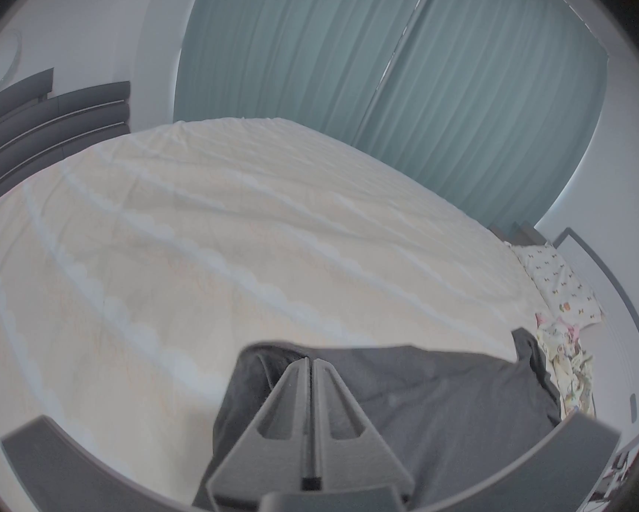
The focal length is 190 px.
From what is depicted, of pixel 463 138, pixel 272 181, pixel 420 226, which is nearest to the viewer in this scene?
pixel 272 181

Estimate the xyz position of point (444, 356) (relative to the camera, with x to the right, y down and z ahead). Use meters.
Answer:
(0.119, 0.092, 0.150)

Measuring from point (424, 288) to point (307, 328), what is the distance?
6.81 inches

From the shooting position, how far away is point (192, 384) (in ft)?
0.269

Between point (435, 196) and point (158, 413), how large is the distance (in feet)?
3.811

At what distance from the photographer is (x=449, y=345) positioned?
177mm

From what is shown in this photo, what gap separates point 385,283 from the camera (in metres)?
0.207

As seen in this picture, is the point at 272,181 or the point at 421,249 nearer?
the point at 272,181

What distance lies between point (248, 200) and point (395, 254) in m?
0.206

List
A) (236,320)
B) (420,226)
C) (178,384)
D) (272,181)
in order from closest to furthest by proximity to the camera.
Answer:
(178,384)
(236,320)
(272,181)
(420,226)

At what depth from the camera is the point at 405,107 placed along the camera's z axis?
1006 millimetres

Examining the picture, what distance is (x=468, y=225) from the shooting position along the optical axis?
2.473 feet

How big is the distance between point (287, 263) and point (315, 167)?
32.6 cm

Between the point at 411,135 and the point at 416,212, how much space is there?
39.65 inches

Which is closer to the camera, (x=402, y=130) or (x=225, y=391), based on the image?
(x=225, y=391)

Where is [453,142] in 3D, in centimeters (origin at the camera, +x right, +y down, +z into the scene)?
(90.6, -76.9, 104.0)

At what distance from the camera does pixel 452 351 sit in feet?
0.550

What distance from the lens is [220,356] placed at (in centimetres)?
10.0

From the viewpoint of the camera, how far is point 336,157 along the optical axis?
0.594 meters

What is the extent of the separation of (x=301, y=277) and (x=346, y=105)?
1391 mm

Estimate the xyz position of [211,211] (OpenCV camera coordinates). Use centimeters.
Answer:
(-11.2, -4.8, 18.2)

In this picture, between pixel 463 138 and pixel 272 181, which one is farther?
pixel 463 138

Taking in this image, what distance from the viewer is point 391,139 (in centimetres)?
115.2
